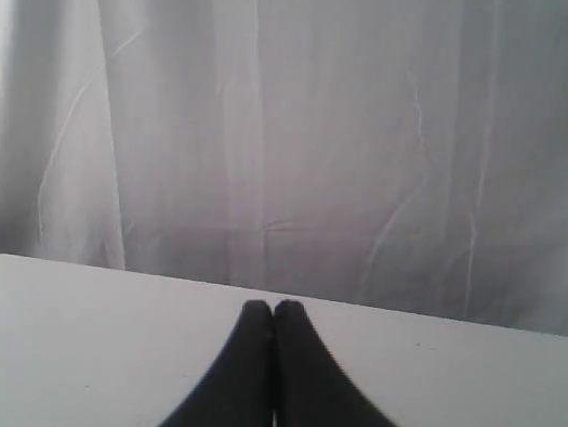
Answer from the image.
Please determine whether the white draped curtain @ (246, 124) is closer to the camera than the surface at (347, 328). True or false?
False.
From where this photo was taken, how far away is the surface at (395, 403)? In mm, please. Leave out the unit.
574
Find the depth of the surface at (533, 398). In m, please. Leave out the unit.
0.595
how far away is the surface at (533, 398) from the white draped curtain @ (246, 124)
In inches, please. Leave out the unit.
20.6
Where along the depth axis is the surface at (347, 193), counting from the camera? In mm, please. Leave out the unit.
834
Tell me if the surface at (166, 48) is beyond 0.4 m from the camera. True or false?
True.
